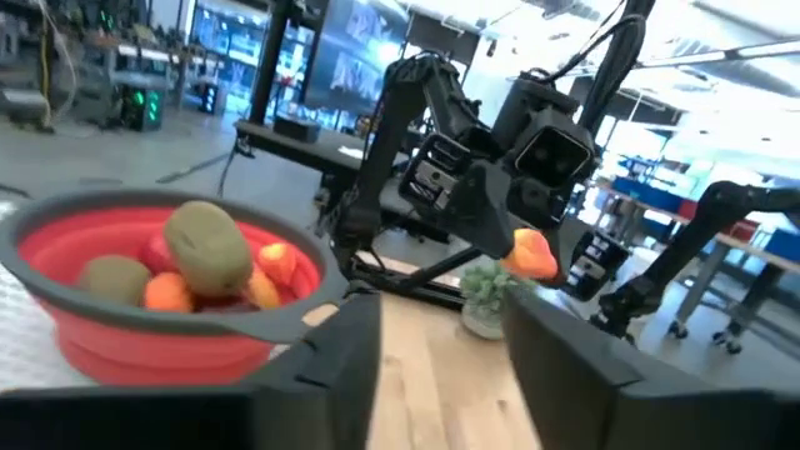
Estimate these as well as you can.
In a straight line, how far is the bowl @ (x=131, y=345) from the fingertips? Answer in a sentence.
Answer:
Measured at the fingertips, my distance to the bowl is 184 millimeters.
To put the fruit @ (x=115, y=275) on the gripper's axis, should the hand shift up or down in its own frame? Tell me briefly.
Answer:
The gripper should go down.
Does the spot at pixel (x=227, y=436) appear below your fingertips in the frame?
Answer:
Yes.
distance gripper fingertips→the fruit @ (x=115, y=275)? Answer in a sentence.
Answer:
The distance separating the fruit @ (x=115, y=275) from the fingertips is 251 millimeters.
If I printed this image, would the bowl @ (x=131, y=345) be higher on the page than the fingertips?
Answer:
No.
